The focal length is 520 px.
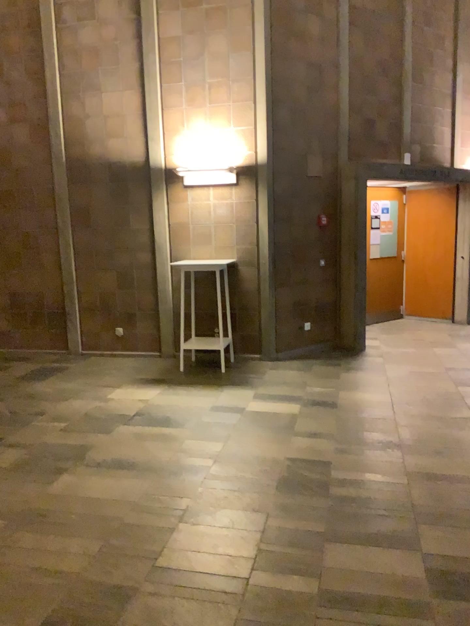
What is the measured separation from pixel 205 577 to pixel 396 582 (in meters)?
0.83

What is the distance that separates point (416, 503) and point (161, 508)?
1398mm

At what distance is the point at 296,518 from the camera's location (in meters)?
2.75

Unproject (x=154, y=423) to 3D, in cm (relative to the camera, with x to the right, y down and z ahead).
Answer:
(-63, 93, 412)

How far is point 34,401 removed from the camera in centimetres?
478

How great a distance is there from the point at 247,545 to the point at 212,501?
45 cm

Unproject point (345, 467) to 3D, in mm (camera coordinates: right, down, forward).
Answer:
(709, 1027, 3318)

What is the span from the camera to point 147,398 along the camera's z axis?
4.73 m

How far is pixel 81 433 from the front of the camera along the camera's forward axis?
397cm

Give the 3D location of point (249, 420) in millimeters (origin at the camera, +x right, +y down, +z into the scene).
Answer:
(125, 914, 4152)

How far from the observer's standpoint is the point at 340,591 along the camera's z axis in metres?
2.18

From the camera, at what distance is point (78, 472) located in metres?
3.32

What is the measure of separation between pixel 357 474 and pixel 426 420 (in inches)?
43.9

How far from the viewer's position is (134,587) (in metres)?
2.22

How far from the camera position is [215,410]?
4.38 meters

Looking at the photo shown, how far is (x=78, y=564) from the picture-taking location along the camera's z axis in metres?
2.39
